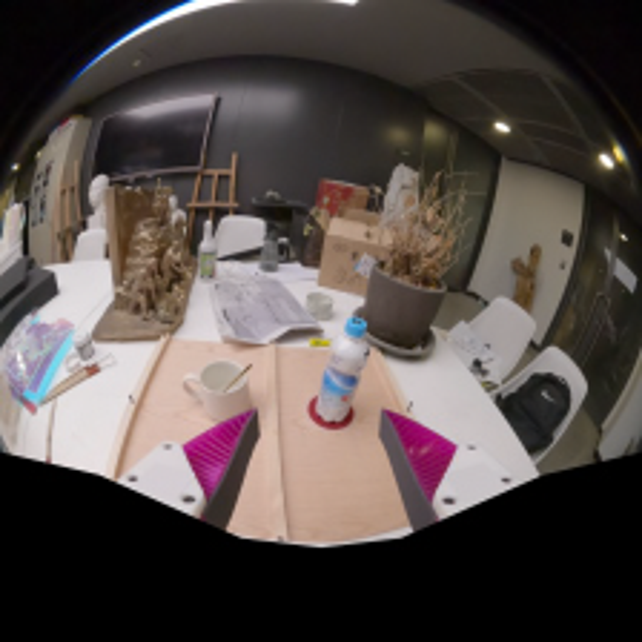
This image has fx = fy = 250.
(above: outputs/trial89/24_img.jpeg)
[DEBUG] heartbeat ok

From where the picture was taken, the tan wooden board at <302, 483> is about 0.33 m away.
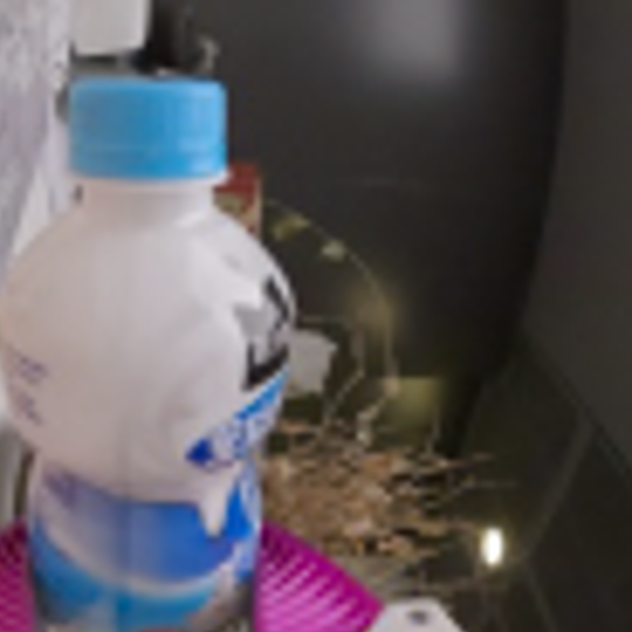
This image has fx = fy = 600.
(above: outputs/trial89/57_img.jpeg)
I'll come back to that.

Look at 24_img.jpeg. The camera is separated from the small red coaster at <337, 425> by 0.44 m.
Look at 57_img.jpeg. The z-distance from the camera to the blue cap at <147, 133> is 0.09 m.
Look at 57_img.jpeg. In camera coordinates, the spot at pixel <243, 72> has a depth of 2.22 m.
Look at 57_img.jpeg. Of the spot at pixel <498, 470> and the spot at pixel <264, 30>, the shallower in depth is the spot at pixel <264, 30>.
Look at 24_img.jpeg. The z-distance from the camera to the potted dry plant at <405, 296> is 0.60 m.
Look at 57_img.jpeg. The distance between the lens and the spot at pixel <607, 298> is 2.37 m.
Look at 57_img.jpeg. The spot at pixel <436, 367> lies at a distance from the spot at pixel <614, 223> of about 1.27 m.
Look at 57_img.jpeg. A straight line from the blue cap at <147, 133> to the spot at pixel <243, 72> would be 2.34 m long.
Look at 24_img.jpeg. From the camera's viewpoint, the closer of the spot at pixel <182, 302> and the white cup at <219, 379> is the white cup at <219, 379>.
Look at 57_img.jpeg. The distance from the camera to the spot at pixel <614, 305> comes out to 2.33 m.
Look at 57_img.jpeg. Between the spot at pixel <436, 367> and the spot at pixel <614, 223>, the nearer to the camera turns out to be the spot at pixel <614, 223>.
